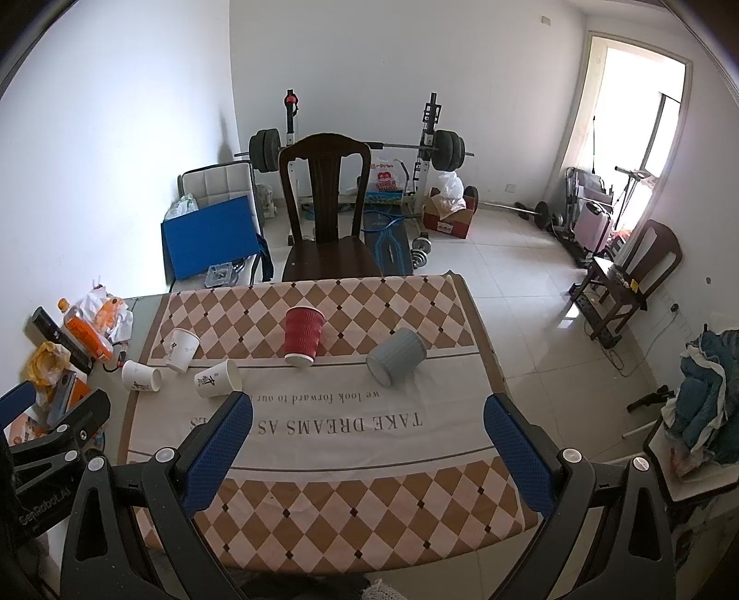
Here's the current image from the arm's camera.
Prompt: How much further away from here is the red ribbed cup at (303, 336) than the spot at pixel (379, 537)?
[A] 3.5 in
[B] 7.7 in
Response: B

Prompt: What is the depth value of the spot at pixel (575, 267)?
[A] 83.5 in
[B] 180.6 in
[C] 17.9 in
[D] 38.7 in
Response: A

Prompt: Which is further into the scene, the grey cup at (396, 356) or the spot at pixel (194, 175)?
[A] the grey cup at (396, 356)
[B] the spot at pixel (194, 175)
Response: B

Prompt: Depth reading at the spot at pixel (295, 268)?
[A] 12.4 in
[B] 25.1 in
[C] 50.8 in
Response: C

